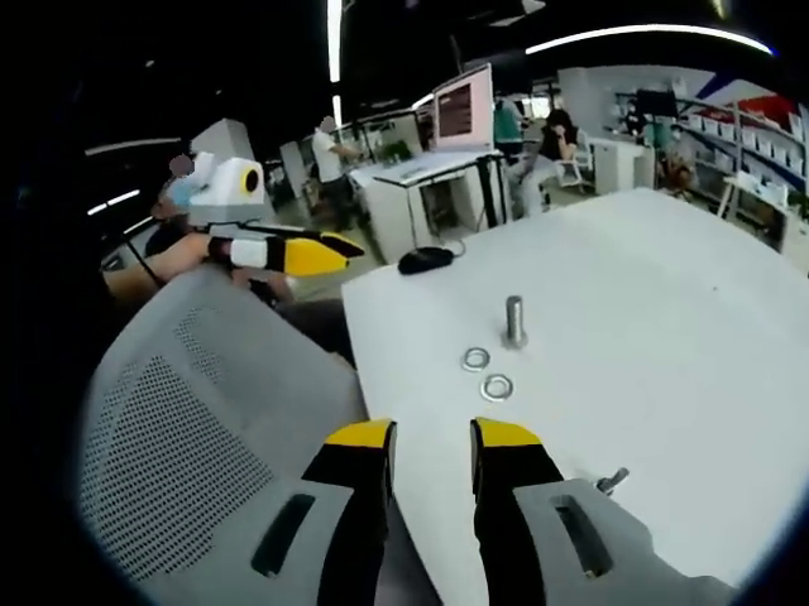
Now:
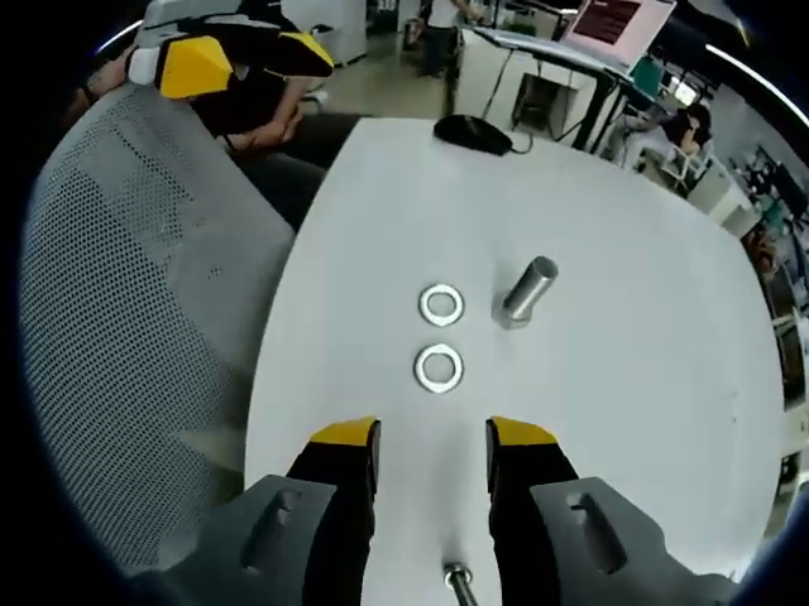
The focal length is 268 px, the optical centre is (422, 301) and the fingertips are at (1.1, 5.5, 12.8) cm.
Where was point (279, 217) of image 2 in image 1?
[343, 361]
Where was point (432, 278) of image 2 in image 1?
[460, 350]
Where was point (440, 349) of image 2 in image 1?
[491, 379]
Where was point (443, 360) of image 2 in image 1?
[497, 384]
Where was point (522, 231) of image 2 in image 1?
[493, 295]
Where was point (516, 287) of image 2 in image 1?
[508, 323]
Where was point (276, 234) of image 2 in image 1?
[344, 374]
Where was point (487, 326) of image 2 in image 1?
[507, 354]
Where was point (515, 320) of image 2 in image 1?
[519, 341]
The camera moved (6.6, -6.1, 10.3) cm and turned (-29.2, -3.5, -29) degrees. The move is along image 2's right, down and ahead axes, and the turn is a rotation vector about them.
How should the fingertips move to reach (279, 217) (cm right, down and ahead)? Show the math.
In image 1: (343, 361)
Lens distortion: too large to triangulate
Estimated depth ~ 22.6 cm
Right of the camera ~ -13.9 cm
Down from the camera ~ -8.3 cm
From the fingertips = (right, down, depth) - fingertips = (-13.9, -8.3, 22.6) - (1.1, 5.5, 12.8) = (-15.0, -13.8, 9.8) cm
Between the fingers? no
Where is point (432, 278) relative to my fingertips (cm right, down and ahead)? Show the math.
In image 1: (460, 350)
Lens distortion: small
With the camera's turn undone = (460, 350) rotated by (29.2, 3.5, 29) degrees = (483, 233)
Parallax in x = 483 - 432 = 51 px
Pixels from centre = 483 - 422 = 61 px
Depth = (focal length * move right - pixels from centre * move ahead) / parallax = (268 * 6.6 - 61 * 10.3) / 51 = (1768.8 - 628.3) / 51 = 1140.5 / 51 = 22.4 cm
Right of the camera = (x - centre x) * depth / focal length = (432 - 422) * 22.4 / 268 = 0.8 cm
Down from the camera = (y - centre y) * depth / focal length = (278 - 301) * 22.4 / 268 = -1.9 cm
From the fingertips = (right, down, depth) - fingertips = (0.8, -1.9, 22.4) - (1.1, 5.5, 12.8) = (-0.3, -7.4, 9.6) cm
Between the fingers? no
